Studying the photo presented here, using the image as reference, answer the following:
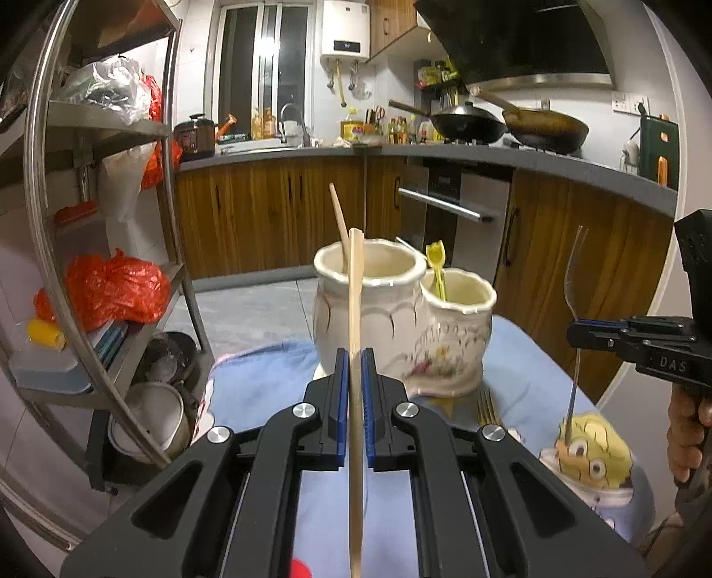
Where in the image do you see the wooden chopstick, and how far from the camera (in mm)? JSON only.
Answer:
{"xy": [355, 400], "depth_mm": 114}

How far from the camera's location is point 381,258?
0.772 feet

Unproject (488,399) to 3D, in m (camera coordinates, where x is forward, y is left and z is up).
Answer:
(0.258, -0.149, -0.118)

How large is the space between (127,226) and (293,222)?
0.908m

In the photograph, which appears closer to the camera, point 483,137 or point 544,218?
point 544,218

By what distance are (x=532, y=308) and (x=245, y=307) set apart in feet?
4.310

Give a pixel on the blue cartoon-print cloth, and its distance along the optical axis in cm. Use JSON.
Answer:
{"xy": [525, 365], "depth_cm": 30.0}

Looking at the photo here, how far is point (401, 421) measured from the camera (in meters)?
0.075

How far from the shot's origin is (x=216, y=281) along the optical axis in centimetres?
150.8

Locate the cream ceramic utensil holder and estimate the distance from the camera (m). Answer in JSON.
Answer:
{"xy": [401, 329], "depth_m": 0.189}

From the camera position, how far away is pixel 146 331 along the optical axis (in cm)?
44.0

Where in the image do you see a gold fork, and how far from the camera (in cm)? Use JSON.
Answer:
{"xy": [487, 407], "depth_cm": 24.8}

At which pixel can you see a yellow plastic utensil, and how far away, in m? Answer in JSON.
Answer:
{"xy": [436, 267], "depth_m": 0.265}

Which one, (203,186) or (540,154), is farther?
(203,186)

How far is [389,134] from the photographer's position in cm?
159.9

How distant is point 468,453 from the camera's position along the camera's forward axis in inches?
2.43

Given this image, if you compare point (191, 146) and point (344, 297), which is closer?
point (344, 297)

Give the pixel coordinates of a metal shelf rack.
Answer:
(107, 134)

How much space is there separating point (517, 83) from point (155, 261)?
6.589 ft

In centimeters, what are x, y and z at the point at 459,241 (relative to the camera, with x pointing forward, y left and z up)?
(79.4, -33.0, 15.5)

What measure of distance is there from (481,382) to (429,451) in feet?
0.867

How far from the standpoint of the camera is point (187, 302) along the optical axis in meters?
0.789

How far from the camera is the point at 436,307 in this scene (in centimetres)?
21.7
